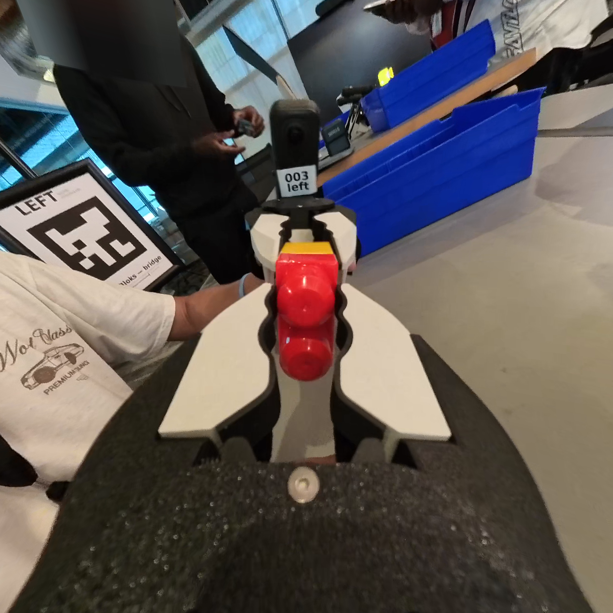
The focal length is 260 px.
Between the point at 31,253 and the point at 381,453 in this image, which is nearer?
the point at 381,453

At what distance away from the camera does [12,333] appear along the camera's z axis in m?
0.302

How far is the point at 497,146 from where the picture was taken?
0.339 meters

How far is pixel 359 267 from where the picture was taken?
0.406 meters

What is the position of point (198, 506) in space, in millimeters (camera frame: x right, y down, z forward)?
(-19, 36, 46)

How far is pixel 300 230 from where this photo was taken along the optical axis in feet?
0.838

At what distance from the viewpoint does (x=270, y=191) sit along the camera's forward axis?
94.93 inches

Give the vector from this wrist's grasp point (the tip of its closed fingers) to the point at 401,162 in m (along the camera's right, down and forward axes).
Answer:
(0.194, -0.281, 0.378)

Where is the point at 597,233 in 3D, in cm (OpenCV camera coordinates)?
(26.8, -6.7, 23.7)

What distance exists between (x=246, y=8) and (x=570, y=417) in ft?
18.139

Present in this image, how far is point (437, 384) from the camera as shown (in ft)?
0.244

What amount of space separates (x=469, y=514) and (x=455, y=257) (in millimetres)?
320

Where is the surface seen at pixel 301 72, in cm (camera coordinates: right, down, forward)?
(-5.6, -282.3, 310.1)

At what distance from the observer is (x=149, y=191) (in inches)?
181.15

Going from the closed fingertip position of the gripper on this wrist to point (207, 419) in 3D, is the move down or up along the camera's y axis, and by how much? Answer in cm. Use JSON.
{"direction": "down", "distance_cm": 3.8}

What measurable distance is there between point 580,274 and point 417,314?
0.129 meters

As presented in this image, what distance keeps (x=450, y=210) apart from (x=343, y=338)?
1.263 feet

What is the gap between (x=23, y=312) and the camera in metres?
0.321

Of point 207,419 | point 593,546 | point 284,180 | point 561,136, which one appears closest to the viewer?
point 207,419

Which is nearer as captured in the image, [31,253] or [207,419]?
[207,419]

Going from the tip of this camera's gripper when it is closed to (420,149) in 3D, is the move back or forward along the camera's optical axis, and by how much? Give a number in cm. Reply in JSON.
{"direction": "forward", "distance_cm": 36.6}

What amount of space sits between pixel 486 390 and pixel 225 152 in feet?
3.066

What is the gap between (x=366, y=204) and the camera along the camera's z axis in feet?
1.221

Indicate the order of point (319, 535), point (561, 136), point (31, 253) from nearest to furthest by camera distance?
point (319, 535), point (561, 136), point (31, 253)

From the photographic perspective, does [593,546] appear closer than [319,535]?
No

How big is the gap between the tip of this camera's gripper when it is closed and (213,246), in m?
0.928
